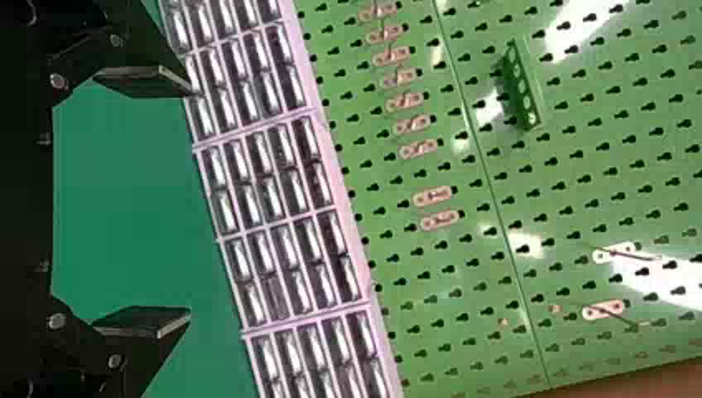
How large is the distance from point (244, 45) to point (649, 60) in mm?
754

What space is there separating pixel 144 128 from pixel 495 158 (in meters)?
0.612

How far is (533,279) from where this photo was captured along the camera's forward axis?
69.3cm

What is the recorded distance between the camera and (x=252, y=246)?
1.970ft

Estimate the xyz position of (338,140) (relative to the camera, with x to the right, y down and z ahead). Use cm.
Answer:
(-2.9, -12.9, 74.4)

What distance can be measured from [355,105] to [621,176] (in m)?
0.534

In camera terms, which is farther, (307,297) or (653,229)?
(653,229)

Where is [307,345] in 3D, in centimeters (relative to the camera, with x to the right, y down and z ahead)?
(-7.5, 23.6, 58.8)

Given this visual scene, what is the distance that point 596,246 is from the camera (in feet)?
2.230

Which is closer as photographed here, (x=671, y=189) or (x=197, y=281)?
(x=197, y=281)

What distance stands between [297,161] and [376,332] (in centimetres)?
30.8

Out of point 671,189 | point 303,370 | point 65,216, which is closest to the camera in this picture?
point 65,216

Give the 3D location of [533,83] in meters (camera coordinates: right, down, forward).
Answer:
(0.326, -0.213, 0.638)

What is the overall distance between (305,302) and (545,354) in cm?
48.0

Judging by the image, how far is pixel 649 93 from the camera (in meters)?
0.671

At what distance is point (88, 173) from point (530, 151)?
711 mm

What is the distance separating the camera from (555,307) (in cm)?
68.7

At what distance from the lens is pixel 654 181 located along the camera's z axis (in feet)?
2.190

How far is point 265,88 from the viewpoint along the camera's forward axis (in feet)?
1.987

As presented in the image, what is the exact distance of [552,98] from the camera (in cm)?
69.2

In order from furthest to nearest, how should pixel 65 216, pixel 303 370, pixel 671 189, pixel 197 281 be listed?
pixel 671 189
pixel 303 370
pixel 197 281
pixel 65 216

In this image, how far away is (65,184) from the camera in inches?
13.90

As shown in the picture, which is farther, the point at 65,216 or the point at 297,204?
the point at 297,204
